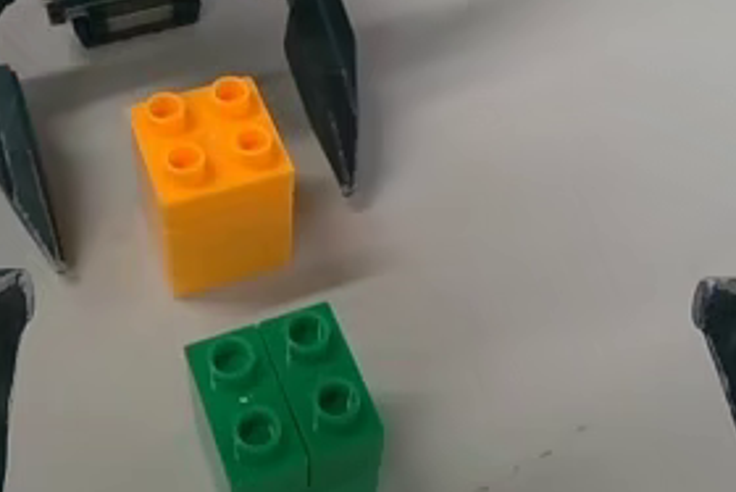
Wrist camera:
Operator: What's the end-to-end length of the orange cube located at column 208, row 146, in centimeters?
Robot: About 4.7 centimeters.
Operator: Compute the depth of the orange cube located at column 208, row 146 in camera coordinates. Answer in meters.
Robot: About 0.227 meters.
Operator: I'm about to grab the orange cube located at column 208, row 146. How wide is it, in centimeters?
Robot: About 3.0 centimeters.
